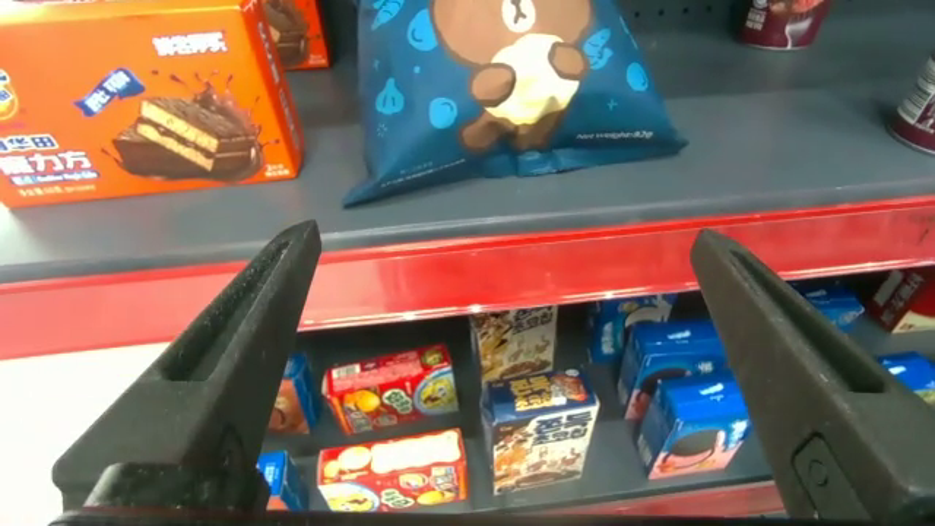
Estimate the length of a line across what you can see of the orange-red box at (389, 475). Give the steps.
Physical span ≈ 15.3 cm
Edges: (319, 487), (465, 464)
Span in pixels = √((465 − 319)² + (487 − 464)²) = 148 px
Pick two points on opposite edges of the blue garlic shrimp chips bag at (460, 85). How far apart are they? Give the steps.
Physical span ≈ 15.5 cm
Edges: (362, 101), (640, 58)
Span in pixels = √((640 − 362)² + (101 − 58)²) = 281 px
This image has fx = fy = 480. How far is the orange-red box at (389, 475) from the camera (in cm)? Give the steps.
Depth = focal length × physical span / span in pixels = 480 × 15.3 / 148 = 49.6 cm
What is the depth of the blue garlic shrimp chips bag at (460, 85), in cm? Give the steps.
Depth = focal length × physical span / span in pixels = 480 × 15.5 / 281 = 26.5 cm
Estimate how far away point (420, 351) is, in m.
0.613
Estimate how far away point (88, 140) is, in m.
0.266
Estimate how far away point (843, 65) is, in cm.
40.7
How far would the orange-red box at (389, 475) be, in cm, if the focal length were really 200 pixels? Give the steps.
Depth = focal length × physical span / span in pixels = 200 × 15.3 / 148 = 20.7 cm
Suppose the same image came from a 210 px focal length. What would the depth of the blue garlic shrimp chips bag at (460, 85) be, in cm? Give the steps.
Depth = focal length × physical span / span in pixels = 210 × 15.5 / 281 = 11.6 cm
